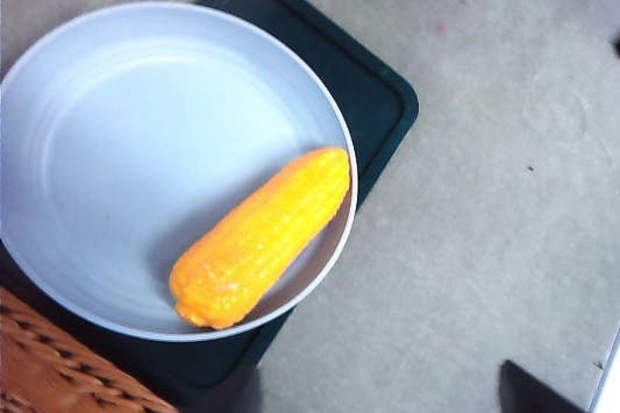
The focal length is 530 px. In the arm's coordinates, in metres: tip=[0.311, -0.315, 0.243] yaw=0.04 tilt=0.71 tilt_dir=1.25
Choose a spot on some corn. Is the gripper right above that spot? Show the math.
Corn: at (234, 264)
Spot straight below the gripper: (282, 401)
Error right in the picture ≈ -0.034 m
Error up in the picture ≈ 0.069 m
Picture right, in the arm's axes = (cos(yaw), sin(yaw)) = (cos(0.04), sin(0.04)) = (0.999, 0.040)
Picture up, in the arm's axes = (-sin(yaw), cos(yaw)) = (-0.040, 0.999)
Move = error right × picture right + error up × picture up = -0.034 × (0.999, 0.040) + 0.069 × (-0.040, 0.999) = (-0.037, 0.068) m
Target = tip + move = (0.311, -0.315) + (-0.037, 0.068) = (0.274, -0.247) m
Distance to move = √((-0.037)² + 0.068²) = 0.077 m
Lined up (within 0.02 m)? 0.077 ≥ 0.02, so no
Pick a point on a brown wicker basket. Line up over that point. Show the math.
Brown wicker basket: at (73, 412)
Spot straight below the gripper: (282, 401)
Error right in the picture ≈ -0.103 m
Error up in the picture ≈ -0.006 m
Picture right, in the arm's axes = (cos(yaw), sin(yaw)) = (cos(0.04), sin(0.04)) = (0.999, 0.040)
Picture up, in the arm's axes = (-sin(yaw), cos(yaw)) = (-0.040, 0.999)
Move = error right × picture right + error up × picture up = -0.103 × (0.999, 0.040) + (-0.006) × (-0.040, 0.999) = (-0.103, -0.010) m
Target = tip + move = (0.311, -0.315) + (-0.103, -0.010) = (0.208, -0.325) m
Distance to move = √((-0.103)² + (-0.010)²) = 0.103 m
Lined up already (within 0.02 m)? 0.103 ≥ 0.02, so no
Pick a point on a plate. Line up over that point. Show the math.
Plate: at (151, 113)
Spot straight below the gripper: (282, 401)
Error right in the picture ≈ -0.089 m
Error up in the picture ≈ 0.171 m
Picture right, in the arm's axes = (cos(yaw), sin(yaw)) = (cos(0.04), sin(0.04)) = (0.999, 0.040)
Picture up, in the arm's axes = (-sin(yaw), cos(yaw)) = (-0.040, 0.999)
Move = error right × picture right + error up × picture up = -0.089 × (0.999, 0.040) + 0.171 × (-0.040, 0.999) = (-0.096, 0.167) m
Target = tip + move = (0.311, -0.315) + (-0.096, 0.167) = (0.215, -0.148) m
Distance to move = √((-0.096)² + 0.167²) = 0.193 m
Lined up already (within 0.02 m)? 0.193 ≥ 0.02, so no
